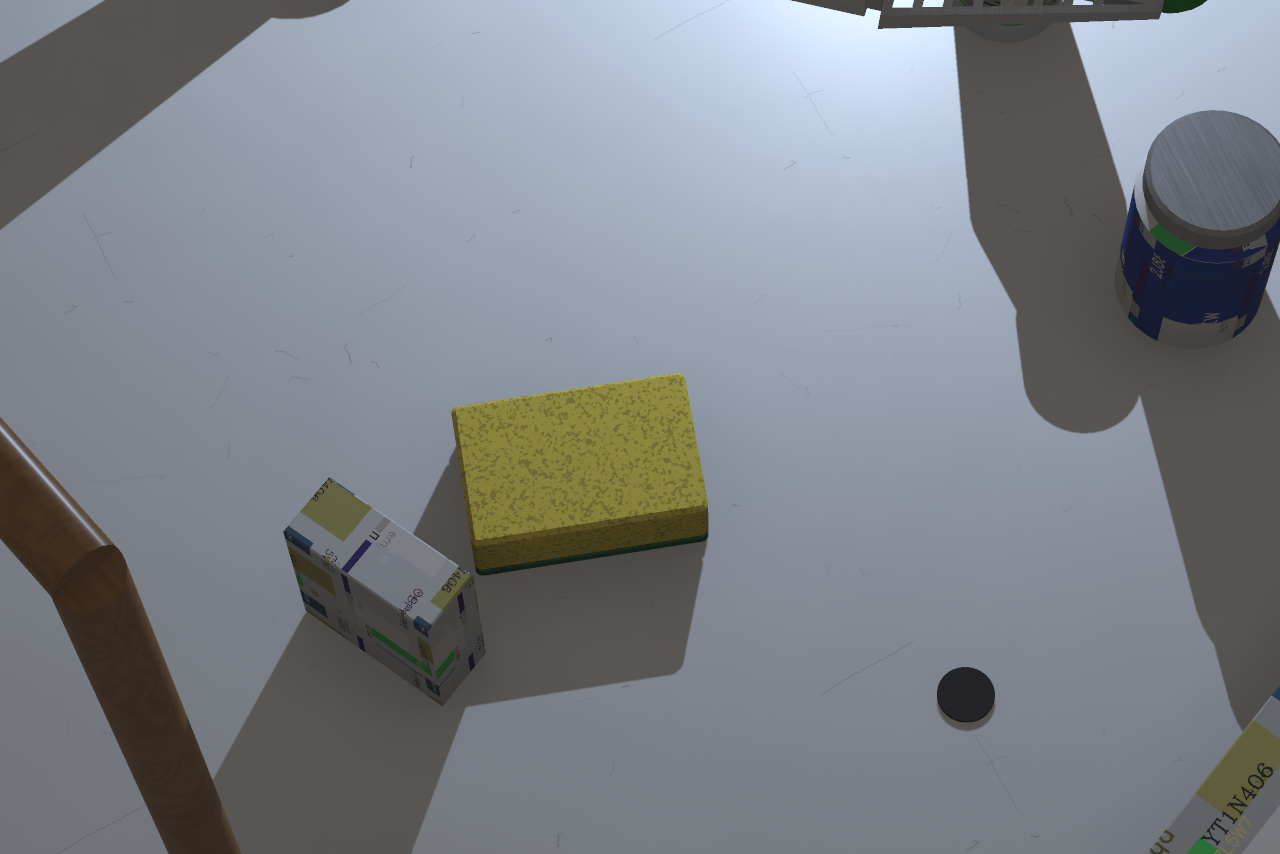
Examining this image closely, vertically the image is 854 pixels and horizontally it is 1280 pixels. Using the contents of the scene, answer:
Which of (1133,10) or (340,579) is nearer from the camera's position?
(1133,10)

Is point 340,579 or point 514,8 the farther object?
point 514,8

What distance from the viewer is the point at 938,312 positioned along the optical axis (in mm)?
1558

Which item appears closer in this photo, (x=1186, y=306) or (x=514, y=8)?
(x=1186, y=306)

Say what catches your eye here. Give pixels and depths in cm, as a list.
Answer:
- coin (965, 694): 148.1 cm
- sponge (580, 474): 149.0 cm

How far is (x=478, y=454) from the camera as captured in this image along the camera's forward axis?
58.85 inches

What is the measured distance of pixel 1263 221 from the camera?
145.4cm

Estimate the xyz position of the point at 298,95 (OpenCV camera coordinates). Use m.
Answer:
(-0.156, -0.151, 1.611)

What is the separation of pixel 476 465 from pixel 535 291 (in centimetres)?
10.9

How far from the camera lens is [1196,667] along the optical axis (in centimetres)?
148.6

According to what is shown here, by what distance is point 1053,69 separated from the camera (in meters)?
1.609

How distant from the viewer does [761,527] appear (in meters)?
1.517

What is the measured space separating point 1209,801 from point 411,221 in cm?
44.1

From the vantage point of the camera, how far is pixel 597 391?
1506 millimetres

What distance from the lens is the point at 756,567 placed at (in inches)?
59.40

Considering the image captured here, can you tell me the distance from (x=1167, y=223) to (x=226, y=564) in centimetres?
42.4

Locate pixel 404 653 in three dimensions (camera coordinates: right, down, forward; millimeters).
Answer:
(-97, 93, 1456)

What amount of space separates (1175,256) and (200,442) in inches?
16.81
